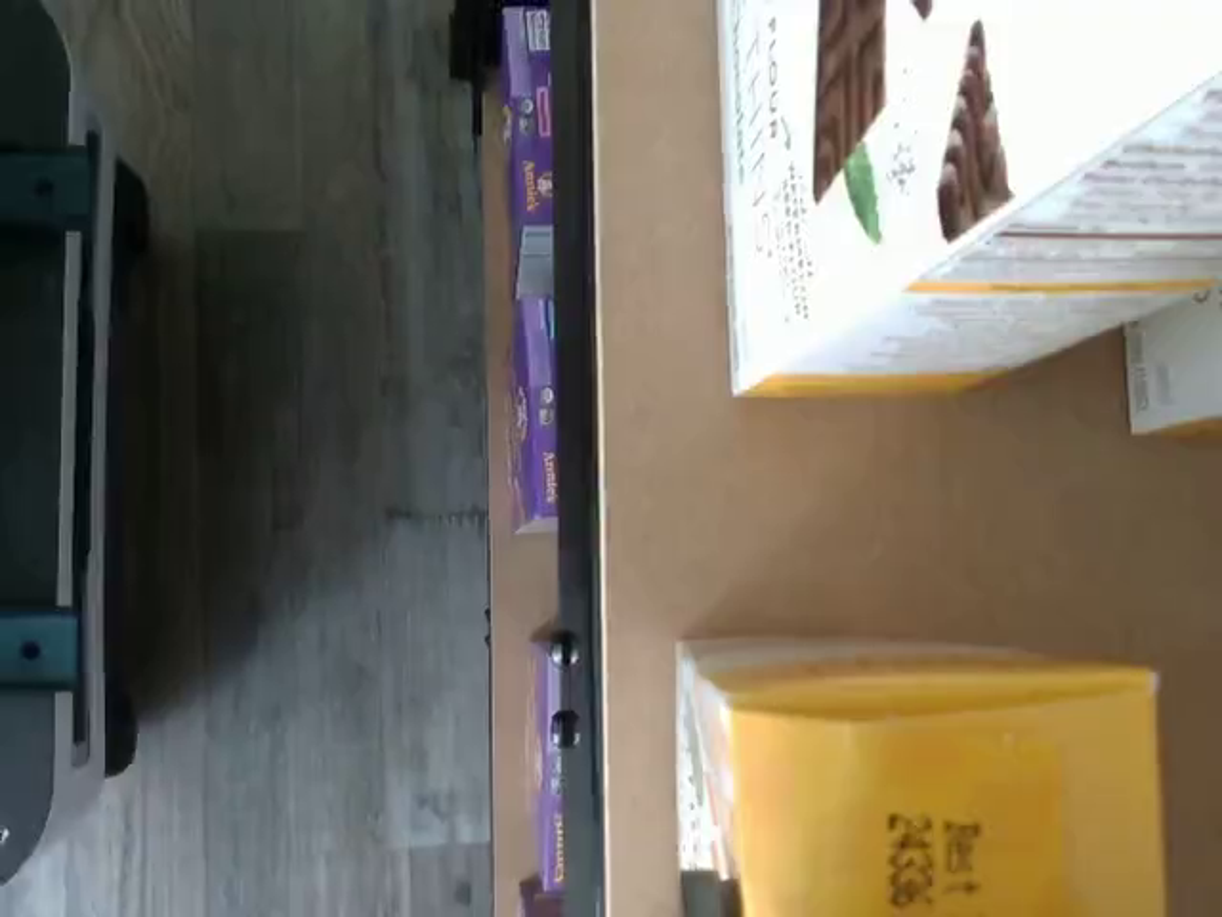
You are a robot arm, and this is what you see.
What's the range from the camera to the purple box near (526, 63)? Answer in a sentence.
Relative to the camera, the purple box near (526, 63) sits at a depth of 28.5in.
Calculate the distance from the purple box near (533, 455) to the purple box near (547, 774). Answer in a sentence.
Between the purple box near (533, 455) and the purple box near (547, 774), the distance is 7.7in.
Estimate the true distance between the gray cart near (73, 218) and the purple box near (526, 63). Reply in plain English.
Straight-line distance, the gray cart near (73, 218) to the purple box near (526, 63): 11.2in.
